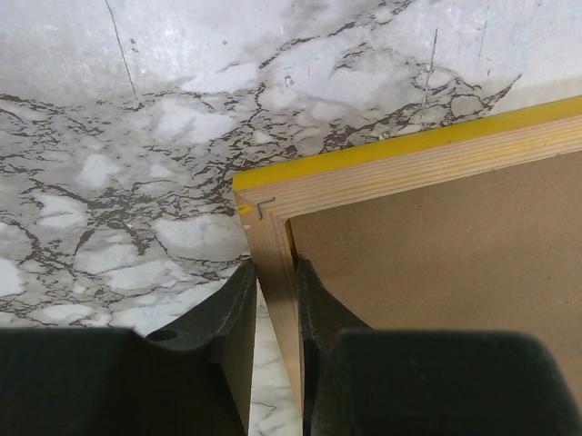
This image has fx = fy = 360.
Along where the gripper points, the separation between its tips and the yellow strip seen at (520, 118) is 1.5 inches.
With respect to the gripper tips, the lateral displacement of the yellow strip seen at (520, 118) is 3.7 inches to the right.
